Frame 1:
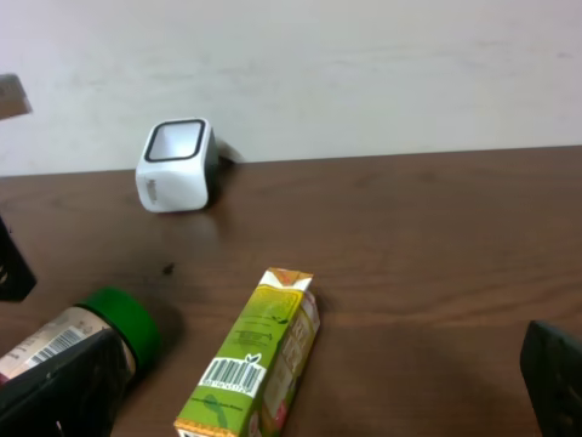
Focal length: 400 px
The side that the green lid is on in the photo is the left.
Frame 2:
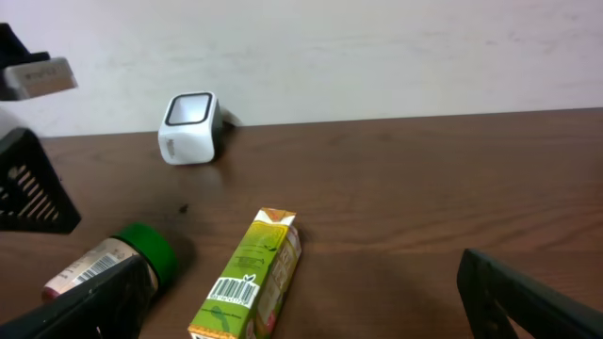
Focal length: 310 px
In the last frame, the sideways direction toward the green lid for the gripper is left.
